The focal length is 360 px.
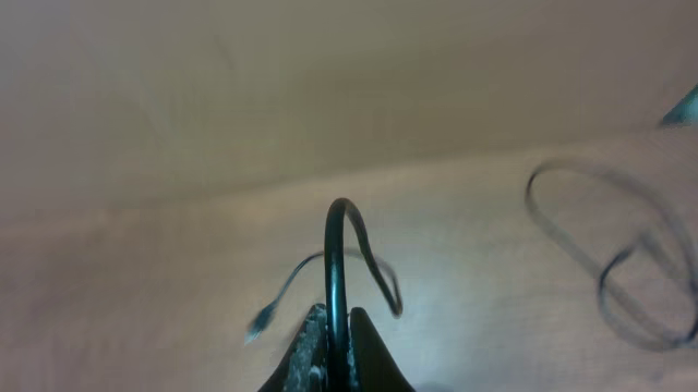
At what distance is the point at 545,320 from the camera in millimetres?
492

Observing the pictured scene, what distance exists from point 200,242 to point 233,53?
35.3 cm

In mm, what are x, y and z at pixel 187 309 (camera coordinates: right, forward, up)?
(-261, 580, -190)

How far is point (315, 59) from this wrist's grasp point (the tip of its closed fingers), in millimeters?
419

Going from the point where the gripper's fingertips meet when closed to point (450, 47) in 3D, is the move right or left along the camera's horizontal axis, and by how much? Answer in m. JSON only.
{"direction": "right", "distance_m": 0.136}

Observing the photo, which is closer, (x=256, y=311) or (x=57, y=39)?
(x=57, y=39)

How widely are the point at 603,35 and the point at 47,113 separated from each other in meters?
0.76

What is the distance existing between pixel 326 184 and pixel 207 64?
29.3 centimetres

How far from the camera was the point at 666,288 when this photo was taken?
1.606ft

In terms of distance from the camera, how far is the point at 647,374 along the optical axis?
44.5 cm

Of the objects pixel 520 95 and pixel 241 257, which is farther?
pixel 241 257

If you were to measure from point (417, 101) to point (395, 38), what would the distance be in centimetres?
11.7

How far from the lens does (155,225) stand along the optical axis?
2.204 feet

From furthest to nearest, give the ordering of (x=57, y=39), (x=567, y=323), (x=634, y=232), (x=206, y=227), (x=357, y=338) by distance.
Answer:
(x=206, y=227)
(x=634, y=232)
(x=567, y=323)
(x=57, y=39)
(x=357, y=338)

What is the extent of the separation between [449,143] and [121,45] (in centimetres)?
50.2

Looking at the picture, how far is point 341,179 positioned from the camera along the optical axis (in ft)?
2.17

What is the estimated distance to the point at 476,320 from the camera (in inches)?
19.91

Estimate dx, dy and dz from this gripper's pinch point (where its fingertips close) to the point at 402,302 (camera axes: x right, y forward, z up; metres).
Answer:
(0.087, 0.439, -0.128)

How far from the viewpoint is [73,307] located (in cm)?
61.2

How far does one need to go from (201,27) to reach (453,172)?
17.77 inches

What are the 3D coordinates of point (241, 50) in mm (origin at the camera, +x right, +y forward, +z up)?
(-129, 437, 179)

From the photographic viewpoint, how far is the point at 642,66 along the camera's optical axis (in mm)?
500

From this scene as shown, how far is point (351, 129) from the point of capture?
574 mm

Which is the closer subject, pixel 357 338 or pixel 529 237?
pixel 357 338

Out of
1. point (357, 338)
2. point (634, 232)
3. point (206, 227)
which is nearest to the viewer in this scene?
point (357, 338)

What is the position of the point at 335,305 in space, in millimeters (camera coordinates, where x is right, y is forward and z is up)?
(-3, 89, -28)

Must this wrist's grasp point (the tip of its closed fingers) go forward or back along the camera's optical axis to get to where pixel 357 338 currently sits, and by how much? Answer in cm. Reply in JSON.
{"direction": "back", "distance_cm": 2.1}
